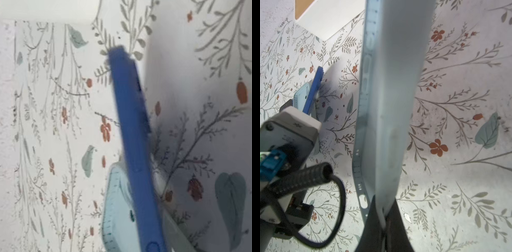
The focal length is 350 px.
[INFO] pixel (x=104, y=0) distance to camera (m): 0.23
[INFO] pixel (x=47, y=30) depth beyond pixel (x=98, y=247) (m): 0.05
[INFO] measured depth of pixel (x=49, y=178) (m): 0.40
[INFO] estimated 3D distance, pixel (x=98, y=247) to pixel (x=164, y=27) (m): 0.19
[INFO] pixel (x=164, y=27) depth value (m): 0.18
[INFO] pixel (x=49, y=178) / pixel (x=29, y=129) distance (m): 0.07
